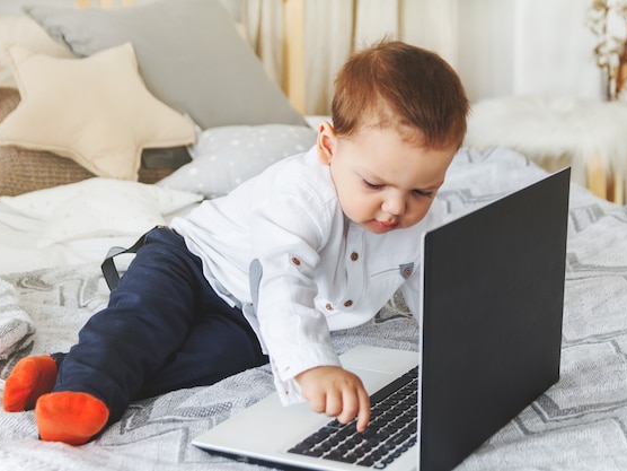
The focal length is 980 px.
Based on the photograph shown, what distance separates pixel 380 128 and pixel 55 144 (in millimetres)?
1145

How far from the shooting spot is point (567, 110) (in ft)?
9.17

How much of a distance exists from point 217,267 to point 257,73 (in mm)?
1228

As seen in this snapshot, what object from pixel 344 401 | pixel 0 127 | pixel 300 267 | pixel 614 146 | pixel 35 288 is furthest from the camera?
pixel 614 146

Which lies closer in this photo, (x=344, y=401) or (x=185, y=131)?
(x=344, y=401)

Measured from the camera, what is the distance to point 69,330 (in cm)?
140

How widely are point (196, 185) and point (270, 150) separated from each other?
18cm

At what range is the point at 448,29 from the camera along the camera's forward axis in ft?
10.3

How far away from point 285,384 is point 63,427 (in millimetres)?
235

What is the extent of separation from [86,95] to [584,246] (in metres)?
1.08

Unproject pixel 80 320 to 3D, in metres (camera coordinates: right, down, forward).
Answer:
(-0.34, 0.12, 1.44)

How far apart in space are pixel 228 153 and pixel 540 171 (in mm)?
672

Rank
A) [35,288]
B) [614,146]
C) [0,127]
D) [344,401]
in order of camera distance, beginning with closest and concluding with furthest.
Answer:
[344,401], [35,288], [0,127], [614,146]

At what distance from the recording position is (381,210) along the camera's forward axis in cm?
110

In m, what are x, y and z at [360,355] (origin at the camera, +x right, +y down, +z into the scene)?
(0.06, 0.15, 1.23)

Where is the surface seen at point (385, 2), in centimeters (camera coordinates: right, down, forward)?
(22, -73, 306)

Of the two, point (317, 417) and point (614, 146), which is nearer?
point (317, 417)

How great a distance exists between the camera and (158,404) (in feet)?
3.75

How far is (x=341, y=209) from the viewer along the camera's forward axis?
1.16 m

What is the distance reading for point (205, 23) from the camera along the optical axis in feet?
8.10

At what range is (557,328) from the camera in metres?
1.12

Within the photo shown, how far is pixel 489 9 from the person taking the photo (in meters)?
3.34

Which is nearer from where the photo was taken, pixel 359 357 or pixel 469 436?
pixel 469 436
